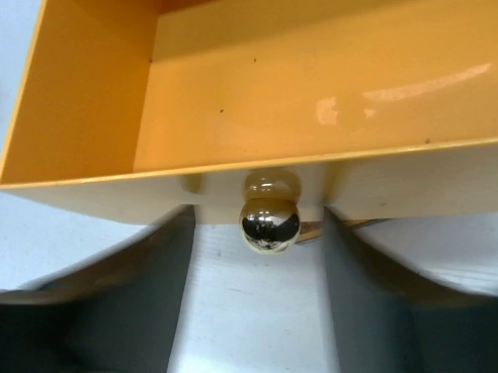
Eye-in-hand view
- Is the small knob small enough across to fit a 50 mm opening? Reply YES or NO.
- YES
